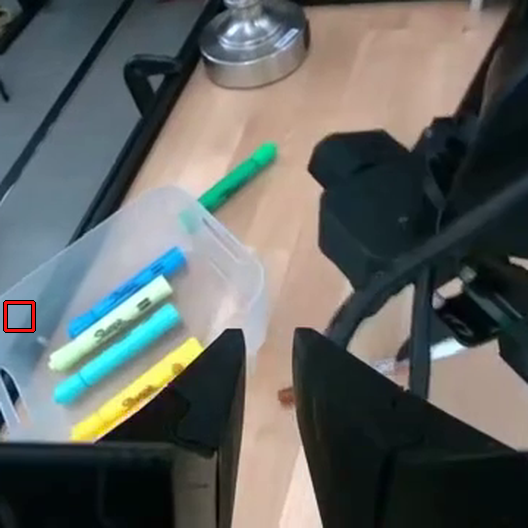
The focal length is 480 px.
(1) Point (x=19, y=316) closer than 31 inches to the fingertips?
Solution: Yes.
